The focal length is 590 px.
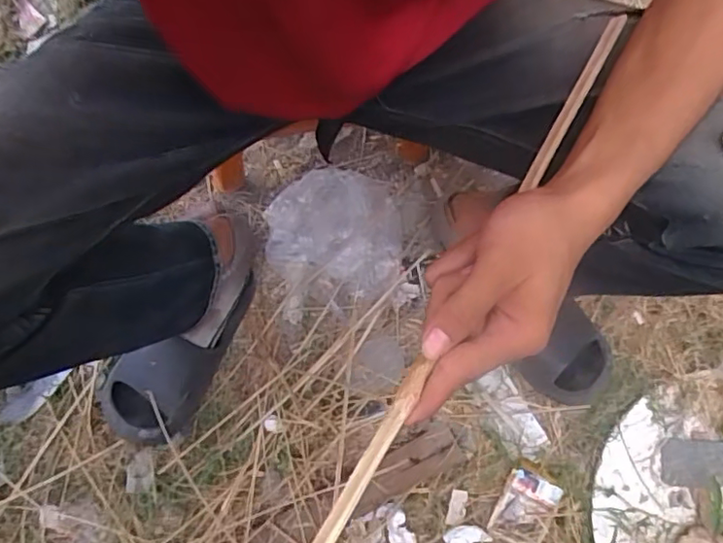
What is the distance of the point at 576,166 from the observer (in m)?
0.35

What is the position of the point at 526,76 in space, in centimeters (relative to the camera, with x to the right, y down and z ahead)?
(13.7, -16.3, 49.1)

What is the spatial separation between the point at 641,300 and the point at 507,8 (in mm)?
507

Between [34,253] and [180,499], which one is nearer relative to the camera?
[34,253]

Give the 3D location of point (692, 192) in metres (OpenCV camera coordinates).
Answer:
(0.217, -0.052, 0.387)

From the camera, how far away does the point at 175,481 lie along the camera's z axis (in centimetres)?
76.8

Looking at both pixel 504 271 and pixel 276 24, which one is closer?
pixel 504 271

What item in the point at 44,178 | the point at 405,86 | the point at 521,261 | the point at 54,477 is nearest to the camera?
the point at 521,261

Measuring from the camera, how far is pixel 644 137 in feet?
1.12

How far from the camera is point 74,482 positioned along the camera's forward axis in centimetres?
76.6

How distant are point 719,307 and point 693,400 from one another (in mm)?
137

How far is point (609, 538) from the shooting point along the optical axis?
2.472 feet

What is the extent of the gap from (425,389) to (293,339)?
524mm

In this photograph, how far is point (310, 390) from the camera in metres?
0.78

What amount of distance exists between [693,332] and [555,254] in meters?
0.62

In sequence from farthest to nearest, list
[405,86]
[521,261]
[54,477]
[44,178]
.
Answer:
1. [54,477]
2. [405,86]
3. [44,178]
4. [521,261]

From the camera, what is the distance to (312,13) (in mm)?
386

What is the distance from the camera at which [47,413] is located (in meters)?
0.78

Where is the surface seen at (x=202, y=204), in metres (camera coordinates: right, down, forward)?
(-0.235, -0.099, 0.874)

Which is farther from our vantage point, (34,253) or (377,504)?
(377,504)

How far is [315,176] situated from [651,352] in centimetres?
52.0

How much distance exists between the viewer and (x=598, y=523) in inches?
29.89

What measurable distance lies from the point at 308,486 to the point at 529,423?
31.0 centimetres
